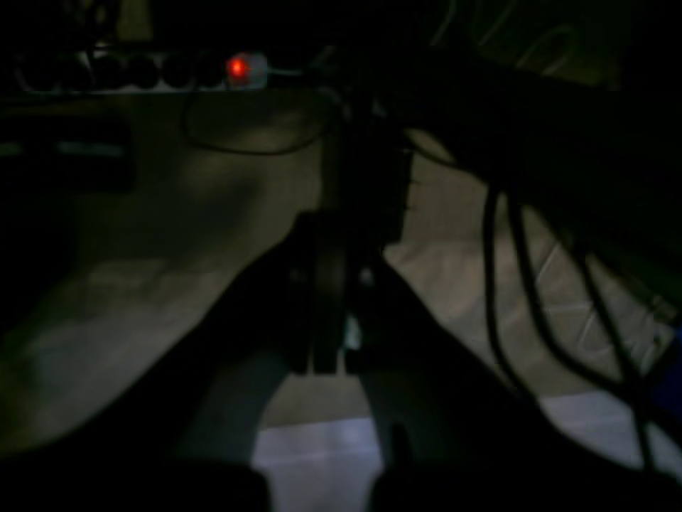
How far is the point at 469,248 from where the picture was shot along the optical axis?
2.403 feet

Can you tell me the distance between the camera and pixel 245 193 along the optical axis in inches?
23.05

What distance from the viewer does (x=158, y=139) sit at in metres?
0.525

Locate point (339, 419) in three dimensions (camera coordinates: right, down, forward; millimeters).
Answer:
(-3, 351, 824)

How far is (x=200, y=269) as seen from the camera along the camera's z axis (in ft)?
2.067

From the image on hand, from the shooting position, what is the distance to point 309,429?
2.647ft

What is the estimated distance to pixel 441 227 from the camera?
0.699 meters

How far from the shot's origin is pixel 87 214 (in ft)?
1.810

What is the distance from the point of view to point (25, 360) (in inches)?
25.00

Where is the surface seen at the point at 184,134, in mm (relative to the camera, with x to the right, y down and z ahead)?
(-219, -170, 529)

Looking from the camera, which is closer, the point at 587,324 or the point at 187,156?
the point at 187,156

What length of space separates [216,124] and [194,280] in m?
0.258

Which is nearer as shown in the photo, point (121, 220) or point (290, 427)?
point (121, 220)

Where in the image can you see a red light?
(238, 69)

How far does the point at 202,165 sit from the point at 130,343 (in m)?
0.357

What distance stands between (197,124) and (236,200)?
0.396 ft

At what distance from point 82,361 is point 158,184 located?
0.370 metres
